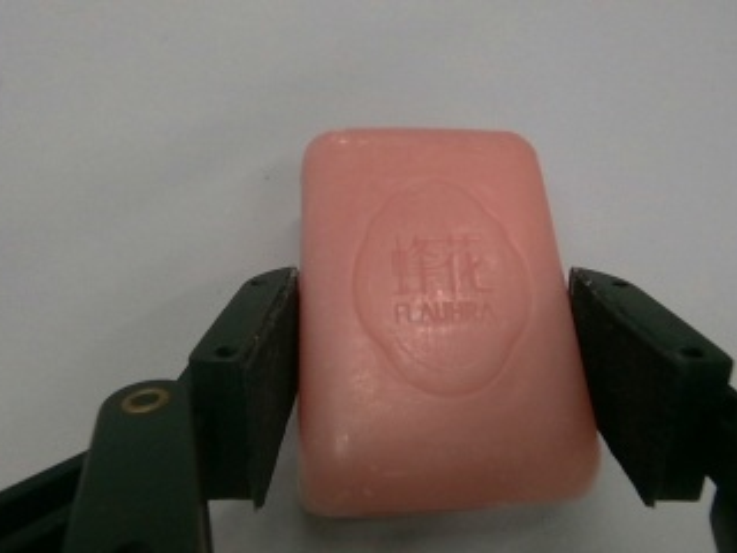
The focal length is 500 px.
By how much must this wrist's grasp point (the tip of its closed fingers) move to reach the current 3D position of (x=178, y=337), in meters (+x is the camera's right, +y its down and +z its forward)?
(-0.056, 0.006, 0.002)

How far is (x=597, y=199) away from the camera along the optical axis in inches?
5.38

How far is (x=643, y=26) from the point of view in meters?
0.166

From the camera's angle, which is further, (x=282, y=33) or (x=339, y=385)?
(x=282, y=33)

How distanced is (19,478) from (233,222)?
0.071 meters

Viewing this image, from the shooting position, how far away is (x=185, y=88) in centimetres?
14.5

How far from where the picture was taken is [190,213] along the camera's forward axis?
12.9 centimetres

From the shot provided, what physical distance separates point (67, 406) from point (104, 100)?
3.35 inches

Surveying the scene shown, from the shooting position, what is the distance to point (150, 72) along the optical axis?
0.481 feet

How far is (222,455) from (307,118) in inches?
4.01

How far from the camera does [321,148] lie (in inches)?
3.57

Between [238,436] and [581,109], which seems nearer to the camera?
[238,436]

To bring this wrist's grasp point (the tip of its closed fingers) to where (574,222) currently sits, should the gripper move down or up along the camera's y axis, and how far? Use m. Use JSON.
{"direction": "up", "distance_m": 0.022}

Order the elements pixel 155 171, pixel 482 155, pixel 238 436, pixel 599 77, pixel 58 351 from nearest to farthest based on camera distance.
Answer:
1. pixel 238 436
2. pixel 482 155
3. pixel 58 351
4. pixel 155 171
5. pixel 599 77

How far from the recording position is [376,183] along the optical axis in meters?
0.088

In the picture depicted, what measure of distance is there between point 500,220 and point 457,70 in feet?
0.281

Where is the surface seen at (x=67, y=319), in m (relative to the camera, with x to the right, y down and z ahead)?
(-0.069, 0.010, 0.116)

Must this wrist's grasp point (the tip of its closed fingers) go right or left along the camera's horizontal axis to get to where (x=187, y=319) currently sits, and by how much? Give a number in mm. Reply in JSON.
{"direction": "left", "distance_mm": 54}

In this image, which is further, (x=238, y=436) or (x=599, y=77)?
(x=599, y=77)

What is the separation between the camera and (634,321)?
7.3 centimetres

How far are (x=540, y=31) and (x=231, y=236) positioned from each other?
12.1cm

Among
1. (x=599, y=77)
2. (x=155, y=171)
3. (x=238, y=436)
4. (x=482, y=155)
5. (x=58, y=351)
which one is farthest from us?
(x=599, y=77)

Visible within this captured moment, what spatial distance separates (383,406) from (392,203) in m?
0.034

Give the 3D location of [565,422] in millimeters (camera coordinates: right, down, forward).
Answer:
(30, 23, 76)

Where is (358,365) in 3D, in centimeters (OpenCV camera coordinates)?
(-0.2, 1.4, 7.7)

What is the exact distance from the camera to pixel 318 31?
6.17 inches

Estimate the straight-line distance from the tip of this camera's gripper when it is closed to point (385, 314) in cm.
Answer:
3.5
